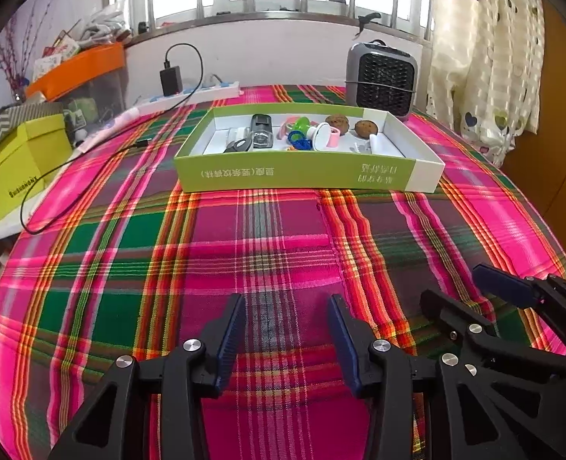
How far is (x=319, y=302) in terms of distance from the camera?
4.94 inches

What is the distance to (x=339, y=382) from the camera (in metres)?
0.09

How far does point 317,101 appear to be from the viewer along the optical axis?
0.40 m

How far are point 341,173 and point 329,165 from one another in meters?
0.01

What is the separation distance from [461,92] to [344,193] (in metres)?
0.76

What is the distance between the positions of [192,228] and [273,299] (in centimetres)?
8.3

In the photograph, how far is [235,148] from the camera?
205mm

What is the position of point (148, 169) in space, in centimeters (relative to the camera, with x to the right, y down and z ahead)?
(-15.3, -7.0, 23.1)

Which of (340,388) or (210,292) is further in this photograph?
(210,292)

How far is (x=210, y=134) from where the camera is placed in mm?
265

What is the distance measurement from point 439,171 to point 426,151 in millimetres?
34

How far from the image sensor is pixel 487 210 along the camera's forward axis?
188mm

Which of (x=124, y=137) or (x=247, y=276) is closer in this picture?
(x=247, y=276)

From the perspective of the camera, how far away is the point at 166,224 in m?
0.17

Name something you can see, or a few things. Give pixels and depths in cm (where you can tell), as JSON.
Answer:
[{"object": "curtain", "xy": [489, 56]}, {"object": "blue ring", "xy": [297, 136]}, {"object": "white power strip", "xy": [194, 92], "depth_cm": 40.6}, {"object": "grey heater", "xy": [380, 78], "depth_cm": 28.3}, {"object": "yellow-green box", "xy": [14, 163]}, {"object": "orange-lidded bin", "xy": [81, 70]}]

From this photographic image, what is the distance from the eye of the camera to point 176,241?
157mm

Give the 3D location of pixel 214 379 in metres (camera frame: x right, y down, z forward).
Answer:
(-0.023, 0.048, 0.063)

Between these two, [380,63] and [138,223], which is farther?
[380,63]
